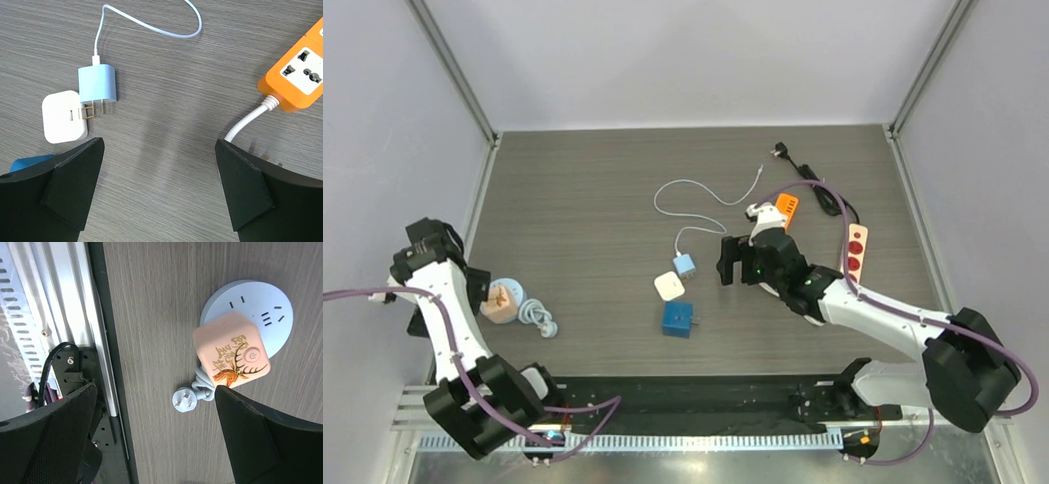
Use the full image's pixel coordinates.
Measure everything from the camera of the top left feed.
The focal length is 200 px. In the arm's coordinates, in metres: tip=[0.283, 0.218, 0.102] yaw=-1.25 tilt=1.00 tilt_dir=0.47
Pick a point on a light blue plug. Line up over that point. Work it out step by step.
Light blue plug: pixel (96, 83)
Spot straight below the gripper: (177, 144)
Offset right in the image ≈ -0.089 m
Offset up in the image ≈ 0.069 m
Image right, in the arm's axes = (cos(yaw), sin(yaw)) = (cos(-1.25), sin(-1.25)) = (0.315, -0.949)
Image up, in the arm's axes = (-sin(yaw), cos(yaw)) = (0.949, 0.315)
Move = offset right · image right + offset up · image up = -0.089 · (0.315, -0.949) + 0.069 · (0.949, 0.315) = (0.037, 0.106) m
Target = tip + move = (0.283, 0.218) + (0.037, 0.106) = (0.320, 0.324) m
Length of the move = √(0.037² + 0.106²) = 0.112 m
Lined up to begin with (within 0.02 m)? 0.112 ≥ 0.02, so no
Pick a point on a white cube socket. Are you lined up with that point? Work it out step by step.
White cube socket: pixel (62, 115)
Spot straight below the gripper: (177, 144)
Offset right in the image ≈ -0.143 m
Offset up in the image ≈ 0.034 m
Image right, in the arm's axes = (cos(yaw), sin(yaw)) = (cos(-1.25), sin(-1.25)) = (0.315, -0.949)
Image up, in the arm's axes = (-sin(yaw), cos(yaw)) = (0.949, 0.315)
Move = offset right · image right + offset up · image up = -0.143 · (0.315, -0.949) + 0.034 · (0.949, 0.315) = (-0.013, 0.146) m
Target = tip + move = (0.283, 0.218) + (-0.013, 0.146) = (0.270, 0.364) m
Length of the move = √((-0.013)² + 0.146²) = 0.147 m
Lined up (within 0.02 m)? 0.147 ≥ 0.02, so no
